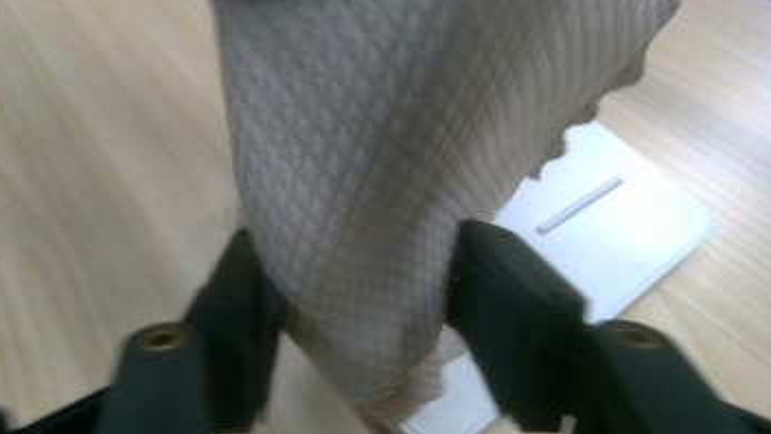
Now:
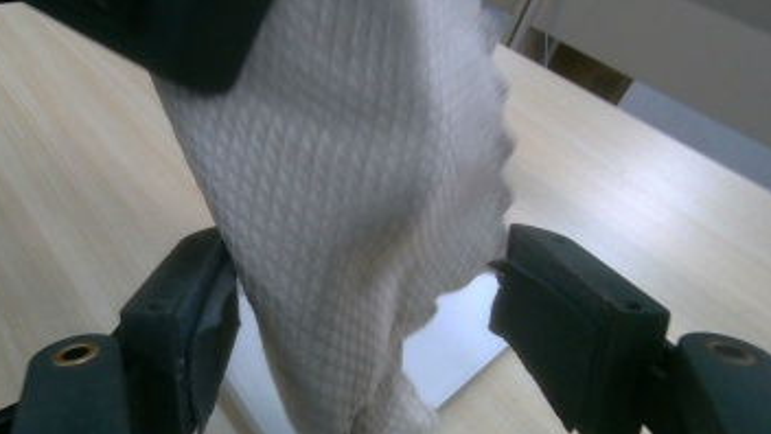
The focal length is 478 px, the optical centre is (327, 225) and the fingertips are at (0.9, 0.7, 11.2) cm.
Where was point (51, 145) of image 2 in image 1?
[112, 59]
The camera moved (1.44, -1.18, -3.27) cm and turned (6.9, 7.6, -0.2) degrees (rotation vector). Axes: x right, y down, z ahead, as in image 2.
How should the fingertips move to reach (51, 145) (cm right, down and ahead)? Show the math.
Same point in image 1: (112, 59)
Lens distortion: small
Without the rotation = (112, 59) rotated by (-6.9, -7.6, 0.2) degrees = (40, 111)
Shift in y = 111 − 145 = -34 px
Pixels from centre = 111 − 225 = -114 px
Depth = (focal length × move down − pixels from centre × move ahead) / shift = (478 × (-1.18) − (-114) × (-3.27)) / (-34) = (-564.04 − 372.78) / (-34) = -936.82 / (-34) = 27.6 cm
Right of the camera ≈ -16.1 cm
Down from the camera ≈ -4.7 cm
Offset = (right, down, depth) − fingertips = (-16.1, -4.7, 27.6) − (0.9, 0.7, 11.2) = (-17.0, -5.4, 16.4) cm
Would closing now pinch that exact spot? no
